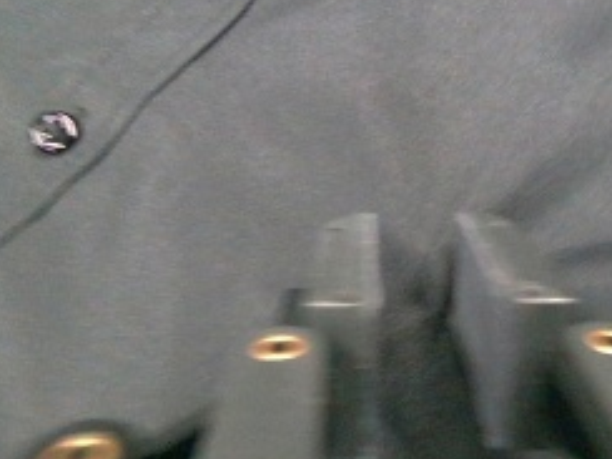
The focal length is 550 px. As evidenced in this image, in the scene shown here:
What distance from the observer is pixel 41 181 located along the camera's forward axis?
13.9 cm

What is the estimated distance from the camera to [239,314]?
101mm

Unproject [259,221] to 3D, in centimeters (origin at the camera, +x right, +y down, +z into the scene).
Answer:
(-1.0, -0.2, 12.4)

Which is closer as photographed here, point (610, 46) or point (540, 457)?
point (540, 457)

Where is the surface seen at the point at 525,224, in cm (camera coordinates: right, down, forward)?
(4.4, -0.1, 10.6)

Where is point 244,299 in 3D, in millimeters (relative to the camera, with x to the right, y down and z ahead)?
(-11, 13, 102)

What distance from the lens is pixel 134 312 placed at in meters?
0.122

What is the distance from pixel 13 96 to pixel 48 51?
0.016 m

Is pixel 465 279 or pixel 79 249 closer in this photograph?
pixel 465 279

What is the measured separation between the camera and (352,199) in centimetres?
11.8

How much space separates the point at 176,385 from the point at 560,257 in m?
0.075

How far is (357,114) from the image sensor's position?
12.9 cm

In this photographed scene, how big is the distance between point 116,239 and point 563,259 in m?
0.096

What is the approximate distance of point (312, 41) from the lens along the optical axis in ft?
0.457

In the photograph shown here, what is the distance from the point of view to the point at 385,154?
12.3cm

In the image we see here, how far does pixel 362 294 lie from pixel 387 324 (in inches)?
0.85

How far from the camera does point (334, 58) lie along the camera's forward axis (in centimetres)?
13.6

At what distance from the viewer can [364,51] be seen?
0.443ft

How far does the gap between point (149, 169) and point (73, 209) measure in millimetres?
20

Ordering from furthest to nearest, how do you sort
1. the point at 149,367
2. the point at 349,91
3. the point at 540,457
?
the point at 349,91, the point at 149,367, the point at 540,457

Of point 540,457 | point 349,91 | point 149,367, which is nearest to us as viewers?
point 540,457

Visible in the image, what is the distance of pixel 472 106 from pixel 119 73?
0.299ft

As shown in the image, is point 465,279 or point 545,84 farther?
point 545,84
